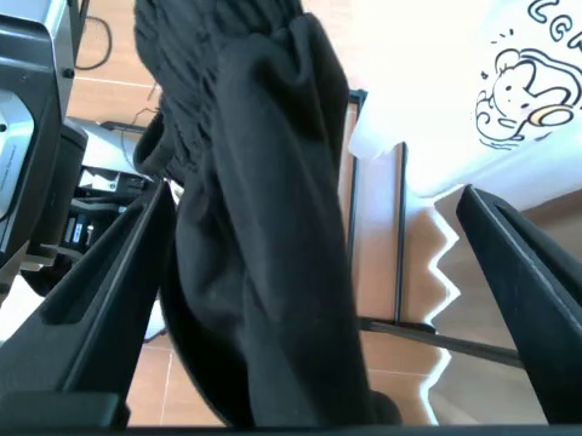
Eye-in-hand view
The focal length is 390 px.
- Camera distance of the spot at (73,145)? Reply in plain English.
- In this image, the depth of the spot at (73,145) is roughly 0.468 m.
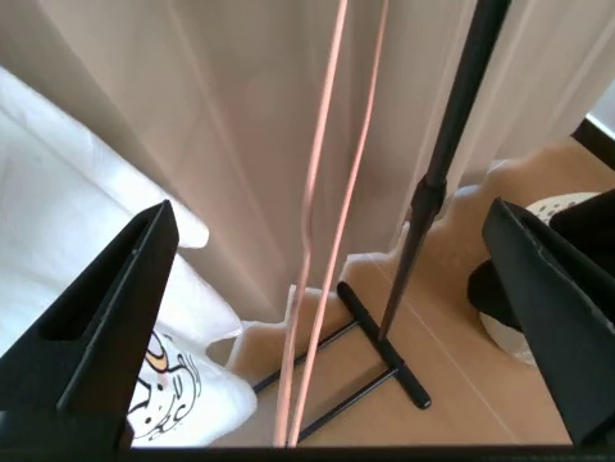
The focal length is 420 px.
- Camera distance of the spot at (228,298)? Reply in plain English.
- In this image, the depth of the spot at (228,298) is roughly 0.856 m.
